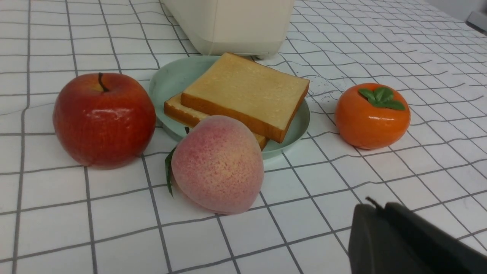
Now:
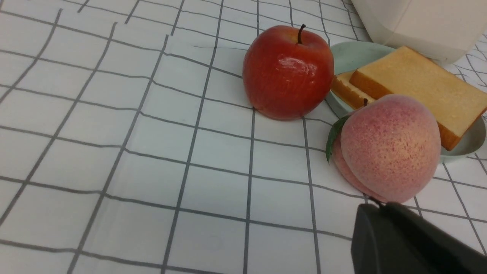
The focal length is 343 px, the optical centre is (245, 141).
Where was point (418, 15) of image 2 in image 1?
[227, 22]
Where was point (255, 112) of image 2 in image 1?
[86, 168]
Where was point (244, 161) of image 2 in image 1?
[84, 229]
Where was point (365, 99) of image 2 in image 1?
[198, 119]
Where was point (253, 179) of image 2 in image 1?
[96, 245]
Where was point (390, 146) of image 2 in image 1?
[212, 171]
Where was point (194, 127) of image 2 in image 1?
[15, 212]
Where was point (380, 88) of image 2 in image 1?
[208, 103]
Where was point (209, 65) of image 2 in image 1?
[21, 133]
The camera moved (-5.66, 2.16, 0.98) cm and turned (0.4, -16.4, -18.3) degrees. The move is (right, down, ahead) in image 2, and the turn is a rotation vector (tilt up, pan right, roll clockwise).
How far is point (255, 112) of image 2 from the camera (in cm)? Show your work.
In image 1: (86, 168)
Lens distortion: small
With the camera's turn undone = (86, 168) rotated by (-0.4, 16.4, 18.3) degrees = (192, 136)
Shift in x = 192 - 255 = -63 px
Pixels from centre = 192 - 245 = -53 px
Depth = (focal length * move right - pixels from centre * move ahead) / shift = (343 * (-5.66) - (-53) * 0.98) / (-63) = (-1941.38 - (-51.94)) / (-63) = -1889.44 / (-63) = 30.0 cm
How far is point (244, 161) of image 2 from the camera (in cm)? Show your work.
In image 1: (84, 229)
Lens distortion: small
With the camera's turn undone = (84, 229) rotated by (-0.4, 16.4, 18.3) degrees = (173, 188)
Shift in x = 173 - 244 = -71 px
Pixels from centre = 173 - 245 = -72 px
Depth = (focal length * move right - pixels from centre * move ahead) / shift = (343 * (-5.66) - (-72) * 0.98) / (-71) = (-1941.38 - (-70.56)) / (-71) = -1870.82 / (-71) = 26.3 cm
